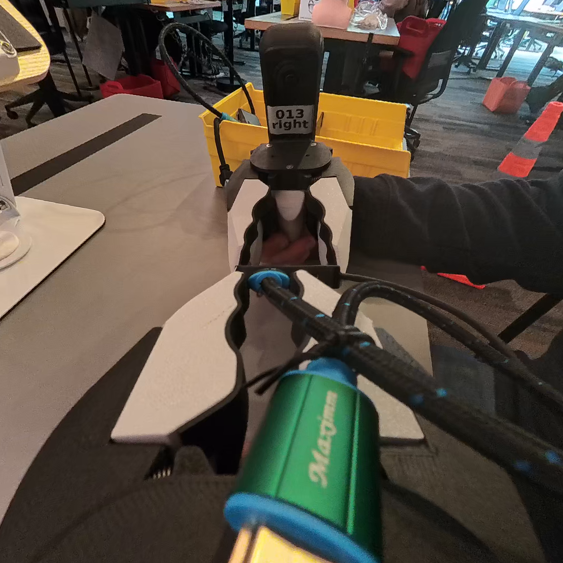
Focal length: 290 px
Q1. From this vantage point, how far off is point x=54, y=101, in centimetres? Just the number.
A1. 206.4

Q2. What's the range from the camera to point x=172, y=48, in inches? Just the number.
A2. 126.0

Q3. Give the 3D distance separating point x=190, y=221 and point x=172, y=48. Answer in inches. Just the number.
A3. 150.6

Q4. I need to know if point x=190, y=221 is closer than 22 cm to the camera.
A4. No.

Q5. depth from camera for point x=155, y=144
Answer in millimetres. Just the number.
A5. 577

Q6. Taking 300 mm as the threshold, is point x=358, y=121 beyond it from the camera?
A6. Yes.

